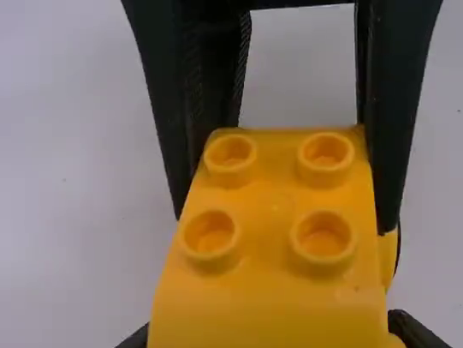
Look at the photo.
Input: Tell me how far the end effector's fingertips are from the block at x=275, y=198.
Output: 50 millimetres.
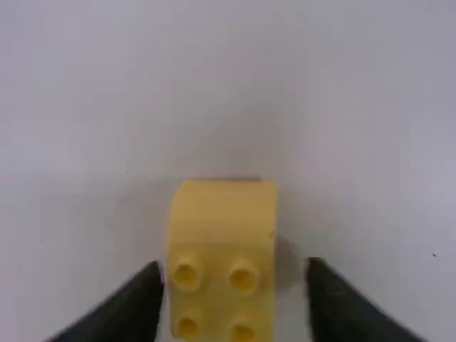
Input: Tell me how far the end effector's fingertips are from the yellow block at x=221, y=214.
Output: 36 millimetres.
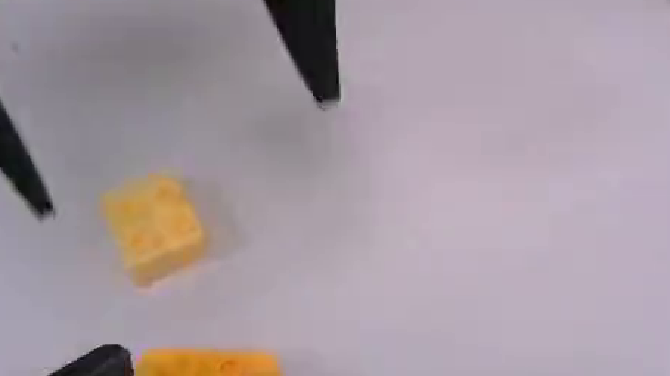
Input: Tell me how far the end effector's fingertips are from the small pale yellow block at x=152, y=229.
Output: 179 millimetres.
